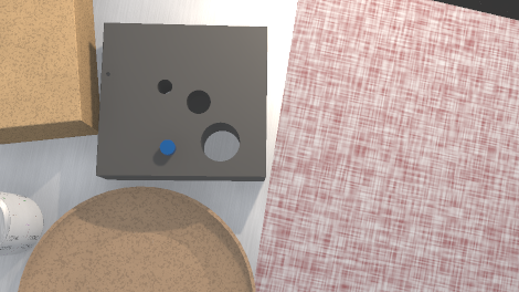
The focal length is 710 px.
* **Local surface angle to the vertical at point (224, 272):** 68°
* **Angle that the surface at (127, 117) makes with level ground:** 0°
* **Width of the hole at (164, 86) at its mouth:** 16 millimetres
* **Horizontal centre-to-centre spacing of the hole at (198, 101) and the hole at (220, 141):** 49 millimetres
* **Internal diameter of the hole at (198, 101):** 26 millimetres
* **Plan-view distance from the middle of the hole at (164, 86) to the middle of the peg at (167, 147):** 67 millimetres
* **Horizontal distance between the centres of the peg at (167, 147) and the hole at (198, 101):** 59 millimetres
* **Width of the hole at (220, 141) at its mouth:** 42 millimetres
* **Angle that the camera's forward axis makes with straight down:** 7°
